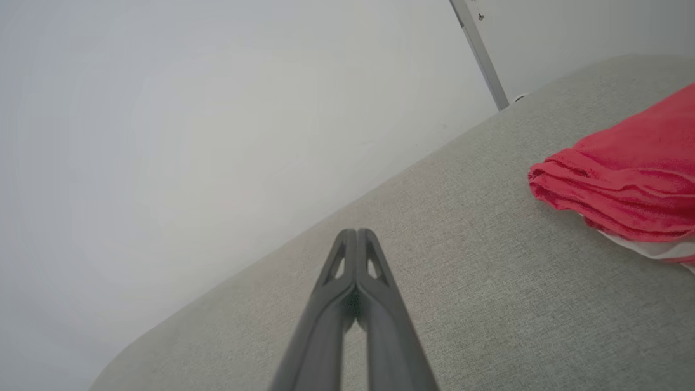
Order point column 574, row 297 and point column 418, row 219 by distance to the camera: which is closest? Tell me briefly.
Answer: Point column 574, row 297, I think.
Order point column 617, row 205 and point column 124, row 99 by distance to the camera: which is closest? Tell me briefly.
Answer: Point column 617, row 205, I think.
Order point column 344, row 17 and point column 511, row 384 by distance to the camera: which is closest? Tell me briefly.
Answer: Point column 511, row 384, I think.
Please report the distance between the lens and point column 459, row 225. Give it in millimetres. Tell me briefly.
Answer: I'd estimate 285 millimeters.
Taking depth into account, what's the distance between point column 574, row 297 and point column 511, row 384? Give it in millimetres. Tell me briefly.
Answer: The distance is about 64 millimeters.
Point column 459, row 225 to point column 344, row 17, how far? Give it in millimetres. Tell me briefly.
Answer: The distance is about 354 millimeters.
